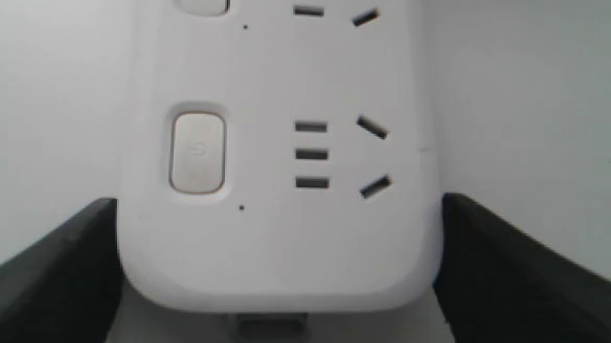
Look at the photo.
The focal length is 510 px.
From the end effector fingertips to the power strip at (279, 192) it is 0.020 m.
